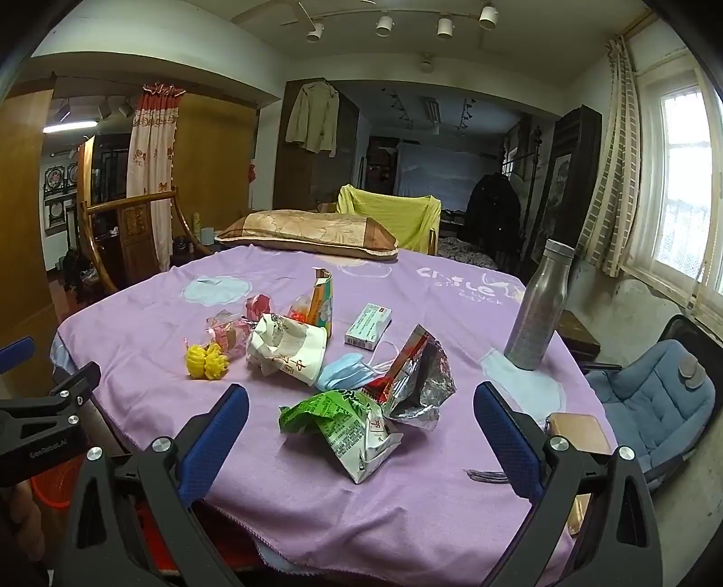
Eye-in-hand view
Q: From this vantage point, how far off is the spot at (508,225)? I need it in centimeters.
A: Depth: 216.0 centimeters.
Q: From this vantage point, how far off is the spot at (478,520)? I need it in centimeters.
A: Depth: 16.5 centimeters.
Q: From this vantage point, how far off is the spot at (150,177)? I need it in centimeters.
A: Depth: 134.0 centimeters.
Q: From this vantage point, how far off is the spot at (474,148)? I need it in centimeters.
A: Depth: 407.7 centimeters.
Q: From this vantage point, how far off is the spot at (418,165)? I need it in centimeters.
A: Depth: 445.7 centimeters.
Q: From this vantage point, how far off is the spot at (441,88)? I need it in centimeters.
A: Depth: 188.0 centimeters.
